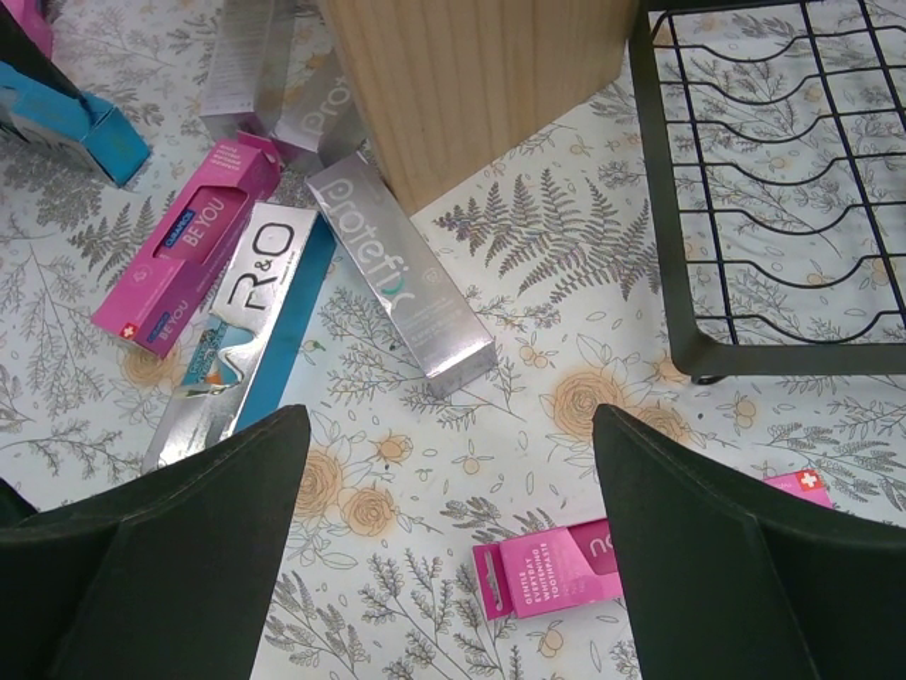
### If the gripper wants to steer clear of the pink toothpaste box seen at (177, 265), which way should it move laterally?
right

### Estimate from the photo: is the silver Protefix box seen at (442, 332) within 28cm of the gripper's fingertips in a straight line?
yes

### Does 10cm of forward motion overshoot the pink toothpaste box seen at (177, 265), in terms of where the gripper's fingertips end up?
no

